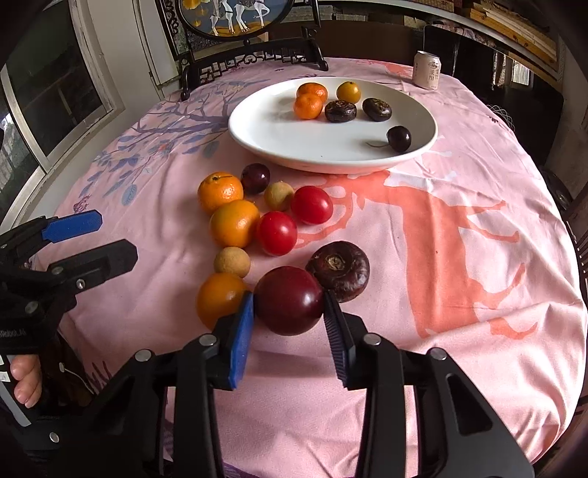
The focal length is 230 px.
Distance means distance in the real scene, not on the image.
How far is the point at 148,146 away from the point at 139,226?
21.2 centimetres

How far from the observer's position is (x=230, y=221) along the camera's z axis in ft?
0.507

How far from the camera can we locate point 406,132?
19.0 centimetres

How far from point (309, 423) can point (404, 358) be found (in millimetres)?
64

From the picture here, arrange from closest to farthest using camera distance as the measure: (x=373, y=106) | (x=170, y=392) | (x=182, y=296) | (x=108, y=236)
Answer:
(x=170, y=392) → (x=182, y=296) → (x=108, y=236) → (x=373, y=106)

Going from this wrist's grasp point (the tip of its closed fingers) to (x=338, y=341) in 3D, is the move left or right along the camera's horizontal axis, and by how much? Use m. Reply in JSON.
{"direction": "right", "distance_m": 0.018}

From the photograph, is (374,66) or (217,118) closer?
(217,118)

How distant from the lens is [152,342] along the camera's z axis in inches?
5.11

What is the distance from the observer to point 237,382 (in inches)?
2.66

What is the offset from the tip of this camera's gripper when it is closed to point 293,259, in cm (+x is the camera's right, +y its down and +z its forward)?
(0.1, -2.3, 3.4)

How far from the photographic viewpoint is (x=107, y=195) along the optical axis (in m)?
0.255

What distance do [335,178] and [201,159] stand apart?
0.168 m

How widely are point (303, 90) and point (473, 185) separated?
0.251m

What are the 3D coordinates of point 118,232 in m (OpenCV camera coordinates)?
(-0.199, -0.009, 0.205)

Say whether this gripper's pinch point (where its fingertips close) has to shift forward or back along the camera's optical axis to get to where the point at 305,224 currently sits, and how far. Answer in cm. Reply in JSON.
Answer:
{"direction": "forward", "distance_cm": 5.0}

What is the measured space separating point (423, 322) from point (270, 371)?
10.2 centimetres

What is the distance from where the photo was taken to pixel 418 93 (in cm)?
30.3

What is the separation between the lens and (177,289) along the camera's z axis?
0.157 meters

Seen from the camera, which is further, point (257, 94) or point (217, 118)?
point (217, 118)

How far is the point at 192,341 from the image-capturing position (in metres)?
0.074

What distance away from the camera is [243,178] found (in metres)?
0.195

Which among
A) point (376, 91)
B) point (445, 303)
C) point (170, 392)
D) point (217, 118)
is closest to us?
point (170, 392)

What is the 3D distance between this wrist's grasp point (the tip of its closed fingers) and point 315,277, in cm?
2.0

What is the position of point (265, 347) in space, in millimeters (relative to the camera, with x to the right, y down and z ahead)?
(-16, 66, 128)

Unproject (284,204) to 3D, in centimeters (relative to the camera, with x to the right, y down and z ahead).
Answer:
(-0.5, -2.8, 17.8)

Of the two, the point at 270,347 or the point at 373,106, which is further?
the point at 373,106

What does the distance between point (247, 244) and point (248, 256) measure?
1.0 cm
